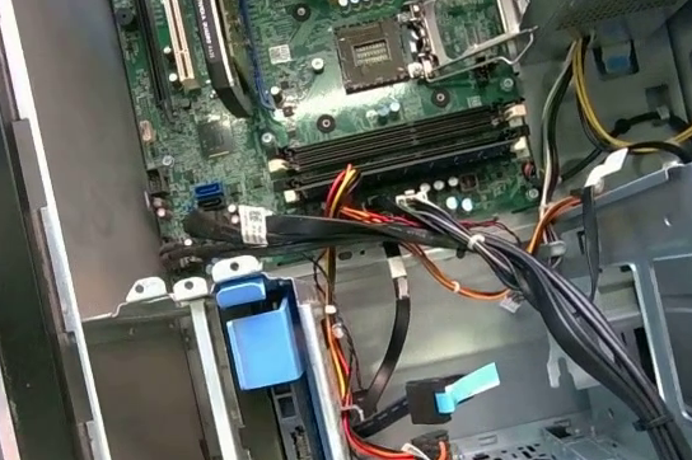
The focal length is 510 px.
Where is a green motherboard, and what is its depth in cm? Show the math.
Location: (331, 83)
Edge pixels: (136, 114), (518, 86)
Span in pixels = √((518 - 136)² + (114 - 86)²) = 383 px
Actual span ≈ 24.6 cm
Depth = focal length × actual span / span in pixels = 510 × 24.6 / 383 = 32.8 cm
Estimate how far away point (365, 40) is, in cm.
32.1
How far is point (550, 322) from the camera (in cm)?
22.2
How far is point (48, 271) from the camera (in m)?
0.17
